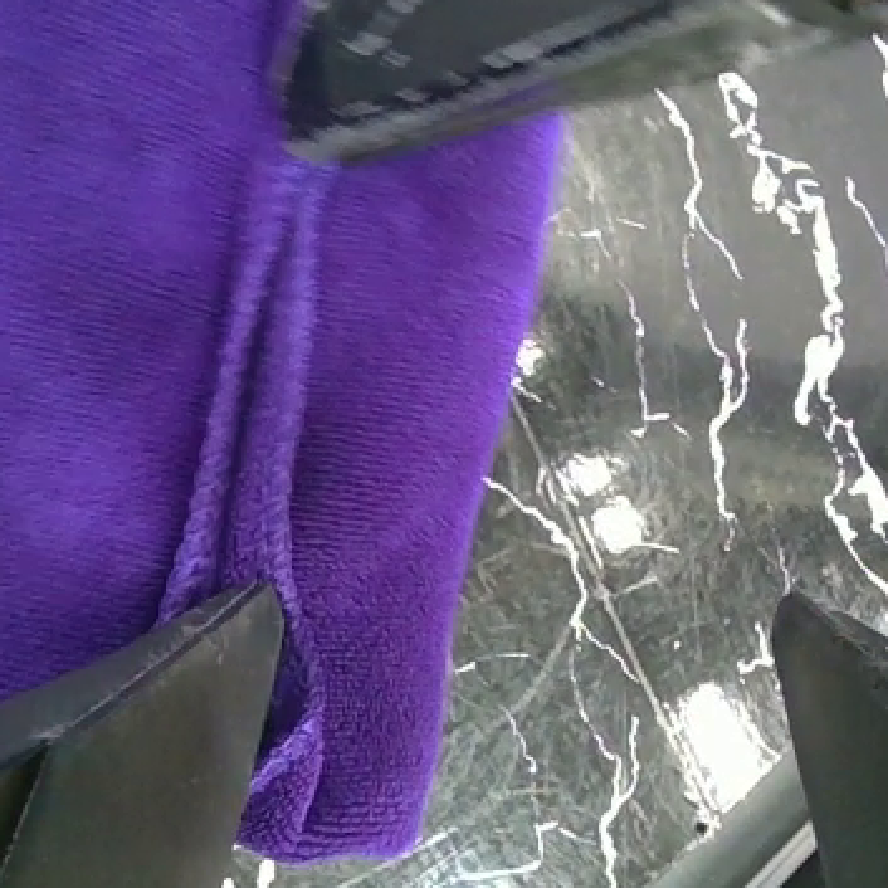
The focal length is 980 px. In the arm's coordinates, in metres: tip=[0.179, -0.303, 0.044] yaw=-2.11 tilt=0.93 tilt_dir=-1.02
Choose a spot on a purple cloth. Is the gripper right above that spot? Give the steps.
Purple cloth: at (84, 360)
Where the gripper would land: (455, 600)
Offset right in the picture ≈ -0.057 m
Offset up in the picture ≈ 0.039 m
Picture right, in the arm's axes = (cos(yaw), sin(yaw)) = (cos(-2.11), sin(-2.11)) = (-0.513, -0.858)
Picture up, in the arm's axes = (-sin(yaw), cos(yaw)) = (0.858, -0.513)
Move = offset right × picture right + offset up × picture up = -0.057 × (-0.513, -0.858) + 0.039 × (0.858, -0.513) = (0.063, 0.029) m
New position = tip + move = (0.179, -0.303) + (0.063, 0.029) = (0.242, -0.274) m
Length of the move = √(0.063² + 0.029²) = 0.069 m
Lined up (within 0.02 m)? 0.069 ≥ 0.02, so no
